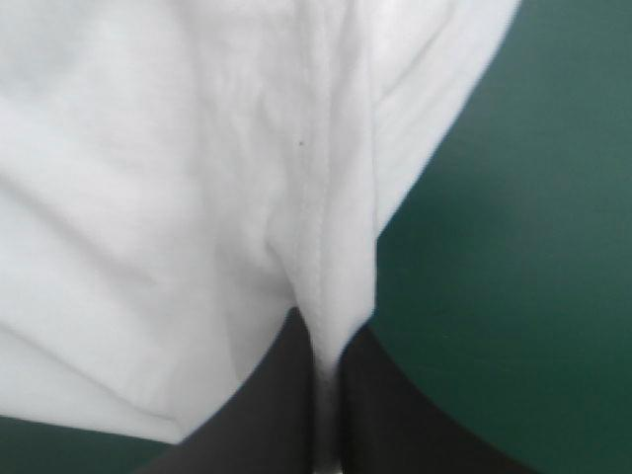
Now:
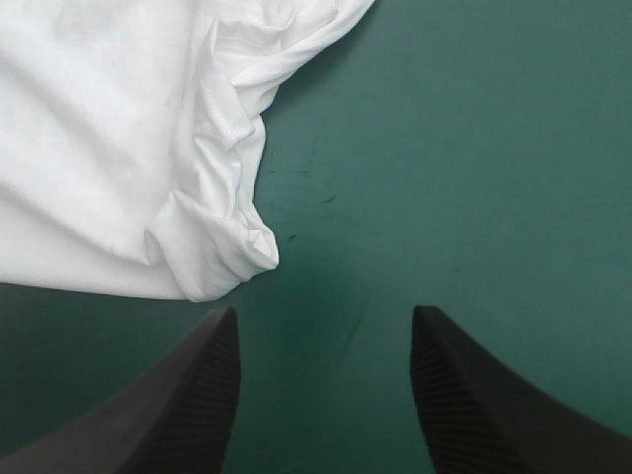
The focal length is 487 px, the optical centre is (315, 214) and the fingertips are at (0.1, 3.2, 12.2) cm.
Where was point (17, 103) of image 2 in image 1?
out of view
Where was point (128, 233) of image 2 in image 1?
[154, 376]
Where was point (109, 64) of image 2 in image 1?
[82, 127]
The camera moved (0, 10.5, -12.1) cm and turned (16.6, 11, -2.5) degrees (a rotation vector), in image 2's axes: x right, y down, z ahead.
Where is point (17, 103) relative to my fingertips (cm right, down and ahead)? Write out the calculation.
Match in image 1: out of view, so can't triangulate
Depth ≈ 28.7 cm
Right of the camera ≈ -17.3 cm
Down from the camera ≈ -6.5 cm
From the fingertips = (right, down, depth) − fingertips = (-17.3, -6.5, 28.7) − (0.1, 3.2, 12.2) = (-17.4, -9.7, 16.5) cm
Would the fingertips close on that exact spot? no
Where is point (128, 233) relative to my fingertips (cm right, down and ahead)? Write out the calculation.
Match in image 1: (154, 376)
Lens distortion: small
Without the rotation = (154, 376) rotated by (-16.6, -11, 2.5) degrees = (-10, 571)
Parallax in y = 571 − 233 = 338 px
Pixels from centre = 571 − 214 = 357 px
Depth = (focal length × move down − pixels from centre × move ahead) / parallax = (487 × 10.5 − 357 × (-12.1)) / 338 = (5113.5 − (-4319.7)) / 338 = 9433.2 / 338 = 27.9 cm
Right of the camera = (x − centre x) × depth / focal length = (128 − 315) × 27.9 / 487 = -10.7 cm
Down from the camera = (y − centre y) × depth / focal length = (233 − 214) × 27.9 / 487 = 1.1 cm
From the fingertips = (right, down, depth) − fingertips = (-10.7, 1.1, 27.9) − (0.1, 3.2, 12.2) = (-10.8, -2.1, 15.7) cm
Would the fingertips close on that exact spot? no
